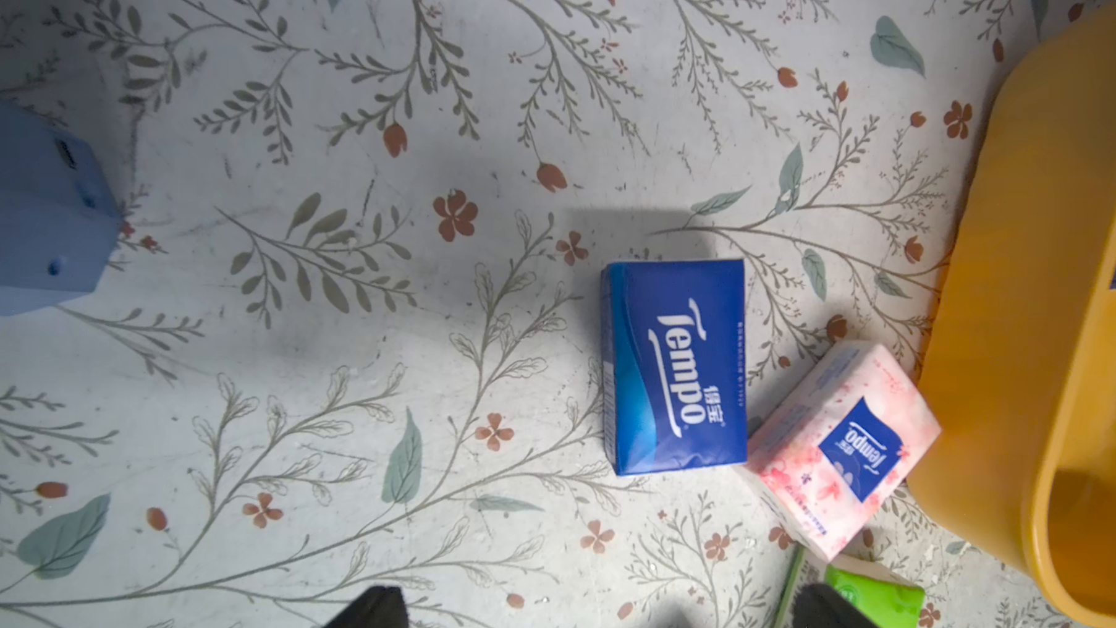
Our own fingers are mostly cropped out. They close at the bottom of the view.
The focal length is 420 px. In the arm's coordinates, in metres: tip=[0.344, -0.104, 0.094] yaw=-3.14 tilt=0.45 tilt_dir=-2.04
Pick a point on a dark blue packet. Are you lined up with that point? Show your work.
Dark blue packet: pixel (674, 366)
Spot straight below the gripper: (550, 485)
Error right in the picture ≈ 0.042 m
Error up in the picture ≈ 0.047 m
Picture right, in the arm's axes = (cos(yaw), sin(yaw)) = (cos(-3.14), sin(-3.14)) = (-1.000, -0.002)
Picture up, in the arm's axes = (-sin(yaw), cos(yaw)) = (0.002, -1.000)
Move = error right * picture right + error up * picture up = 0.042 * (-1.000, -0.002) + 0.047 * (0.002, -1.000) = (-0.042, -0.047) m
Goal = tip + move = (0.344, -0.104) + (-0.042, -0.047) = (0.302, -0.151) m
Distance to move = sqrt((-0.042)^2 + (-0.047)^2) = 0.063 m
Lined up (within 0.02 m)? 0.063 >= 0.02, so no
